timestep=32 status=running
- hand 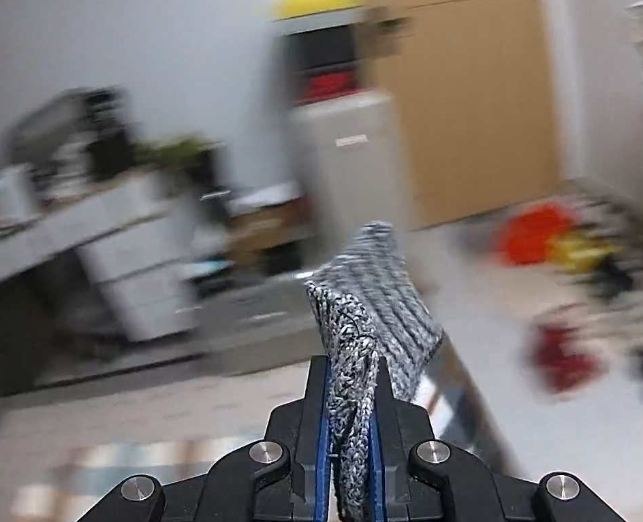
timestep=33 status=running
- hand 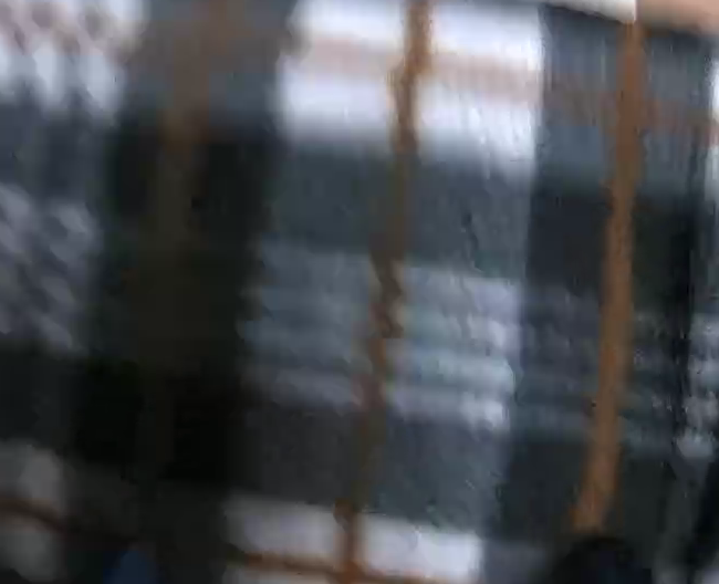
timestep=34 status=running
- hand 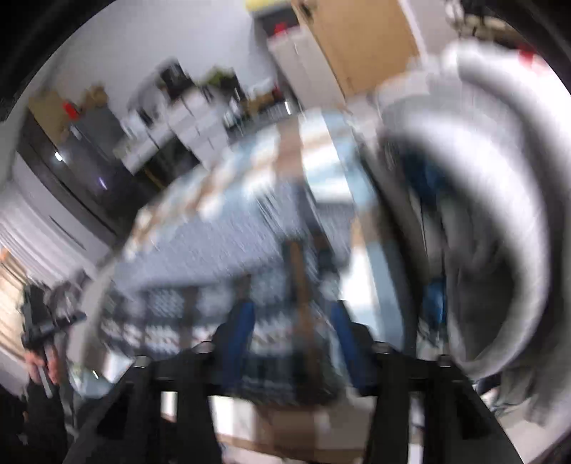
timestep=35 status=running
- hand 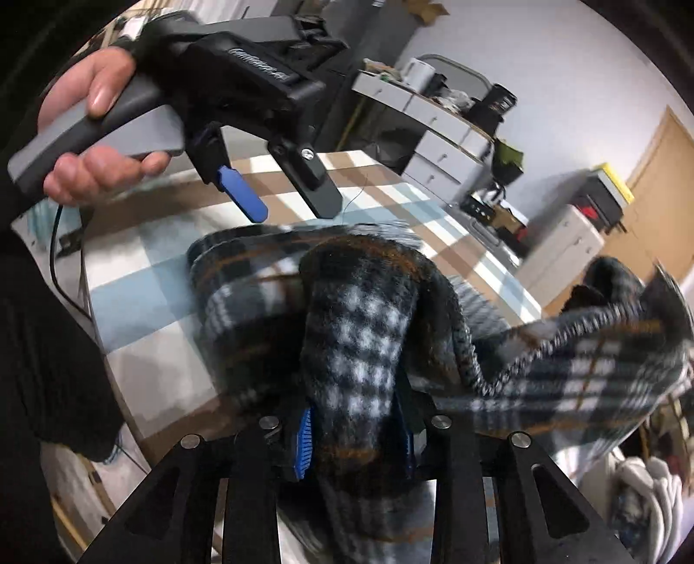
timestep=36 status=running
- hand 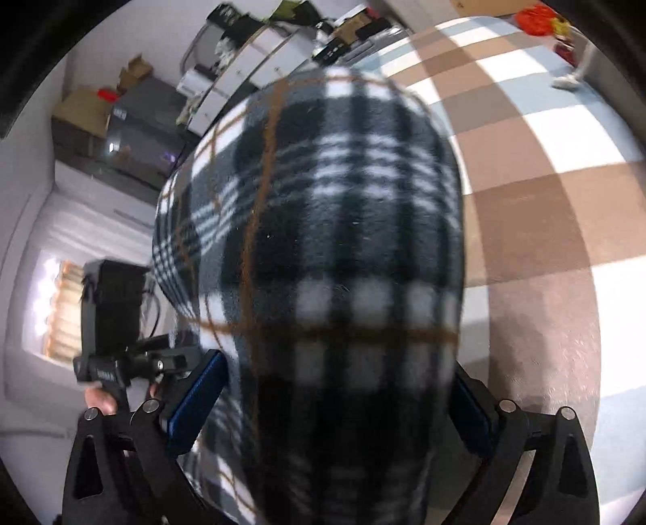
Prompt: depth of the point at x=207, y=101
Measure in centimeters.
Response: 106

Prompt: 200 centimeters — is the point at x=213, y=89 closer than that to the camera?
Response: Yes.

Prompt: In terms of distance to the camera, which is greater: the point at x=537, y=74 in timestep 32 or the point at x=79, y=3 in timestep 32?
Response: point at x=537, y=74 in timestep 32

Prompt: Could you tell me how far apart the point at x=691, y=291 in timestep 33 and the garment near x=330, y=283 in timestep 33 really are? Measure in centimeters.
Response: 6

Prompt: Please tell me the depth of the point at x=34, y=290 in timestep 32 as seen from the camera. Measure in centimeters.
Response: 159

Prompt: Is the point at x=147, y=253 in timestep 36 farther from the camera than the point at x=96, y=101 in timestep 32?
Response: Yes.

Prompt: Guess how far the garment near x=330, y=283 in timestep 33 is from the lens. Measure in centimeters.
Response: 11

